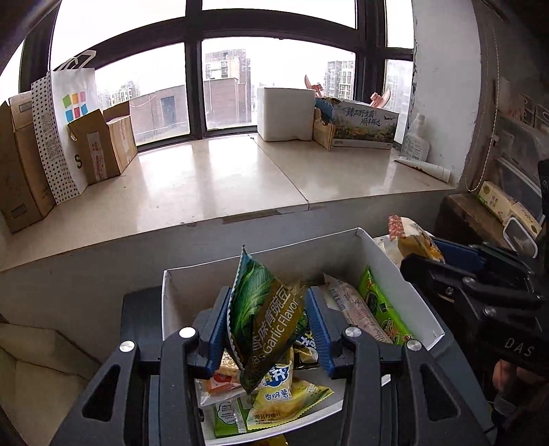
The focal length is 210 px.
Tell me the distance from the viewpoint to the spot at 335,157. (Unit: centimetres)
From where the picture was taken, the spot at 335,157 is about 52.8 cm away.
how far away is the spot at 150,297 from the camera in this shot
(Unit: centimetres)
In camera coordinates, the spot at 150,297 has a depth of 33.6 cm.
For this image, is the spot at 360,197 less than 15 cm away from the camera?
No
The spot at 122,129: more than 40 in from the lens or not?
No
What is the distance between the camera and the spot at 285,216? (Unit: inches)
The distance between the lens and the spot at 285,216 is 13.4 in.
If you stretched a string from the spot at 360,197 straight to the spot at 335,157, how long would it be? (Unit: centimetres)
The spot at 335,157 lies at a distance from the spot at 360,197 of about 22.0 cm.
